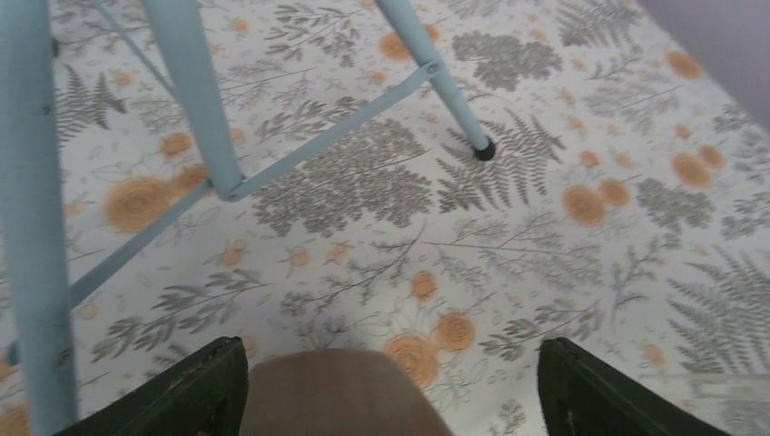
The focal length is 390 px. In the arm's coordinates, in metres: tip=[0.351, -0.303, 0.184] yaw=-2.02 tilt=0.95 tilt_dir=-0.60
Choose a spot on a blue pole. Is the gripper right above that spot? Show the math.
Blue pole: pixel (191, 93)
Spot straight below the gripper: (338, 403)
Error right in the picture ≈ -0.082 m
Error up in the picture ≈ 0.115 m
Picture right, in the arm's axes = (cos(yaw), sin(yaw)) = (cos(-2.02), sin(-2.02)) = (-0.434, -0.901)
Picture up, in the arm's axes = (-sin(yaw), cos(yaw)) = (0.901, -0.434)
Move = error right * picture right + error up * picture up = -0.082 * (-0.434, -0.901) + 0.115 * (0.901, -0.434) = (0.139, 0.024) m
Goal = tip + move = (0.351, -0.303) + (0.139, 0.024) = (0.490, -0.279) m
Distance to move = sqrt(0.139^2 + 0.024^2) = 0.141 m
Lined up (within 0.02 m)? 0.141 >= 0.02, so no
